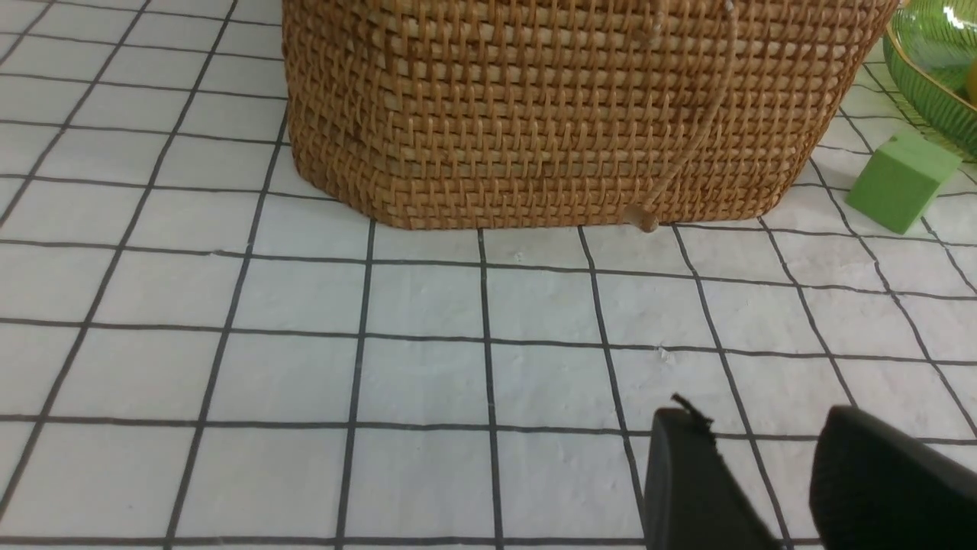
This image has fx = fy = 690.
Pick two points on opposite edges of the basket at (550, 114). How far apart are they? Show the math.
Physical size ≈ 23.8 cm
Edge pixels: (287, 116), (833, 116)
Apparent size = 833 - 287 = 546 px
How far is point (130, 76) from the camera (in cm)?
35.3
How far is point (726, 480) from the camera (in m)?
0.093
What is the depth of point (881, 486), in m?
0.094
